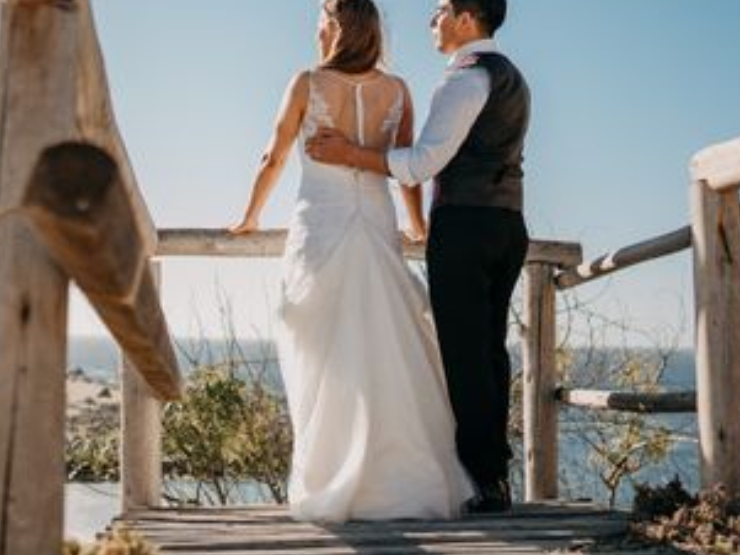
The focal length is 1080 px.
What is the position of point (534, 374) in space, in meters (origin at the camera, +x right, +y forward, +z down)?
(1.00, 6.80, 0.59)

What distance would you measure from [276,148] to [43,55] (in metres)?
2.98

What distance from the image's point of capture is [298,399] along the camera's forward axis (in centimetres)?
531

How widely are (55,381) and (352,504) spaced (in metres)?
2.75

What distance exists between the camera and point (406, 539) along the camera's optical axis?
14.7ft

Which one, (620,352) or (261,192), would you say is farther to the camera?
(620,352)

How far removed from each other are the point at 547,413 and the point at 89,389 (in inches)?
1716

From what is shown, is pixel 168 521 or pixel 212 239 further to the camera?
pixel 212 239

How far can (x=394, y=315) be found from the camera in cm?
526

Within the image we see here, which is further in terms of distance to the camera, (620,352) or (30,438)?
(620,352)

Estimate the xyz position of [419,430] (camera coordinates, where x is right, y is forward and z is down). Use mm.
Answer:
(223, 5148, 716)

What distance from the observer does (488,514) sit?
17.3 feet

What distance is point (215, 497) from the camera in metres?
9.96

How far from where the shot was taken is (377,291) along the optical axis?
5.25 m

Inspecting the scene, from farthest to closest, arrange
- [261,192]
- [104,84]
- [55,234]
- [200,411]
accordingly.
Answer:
1. [200,411]
2. [261,192]
3. [104,84]
4. [55,234]

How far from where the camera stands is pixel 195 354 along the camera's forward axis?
10354 millimetres

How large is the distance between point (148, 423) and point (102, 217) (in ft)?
12.9

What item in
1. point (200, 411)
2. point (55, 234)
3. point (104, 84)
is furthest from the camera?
point (200, 411)

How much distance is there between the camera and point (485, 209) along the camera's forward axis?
531 cm

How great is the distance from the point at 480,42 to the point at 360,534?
2.43 m

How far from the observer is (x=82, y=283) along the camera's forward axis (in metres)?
2.50

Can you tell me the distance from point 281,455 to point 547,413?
3497 millimetres

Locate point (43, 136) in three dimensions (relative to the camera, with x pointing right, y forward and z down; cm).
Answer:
(-77, 246, -33)
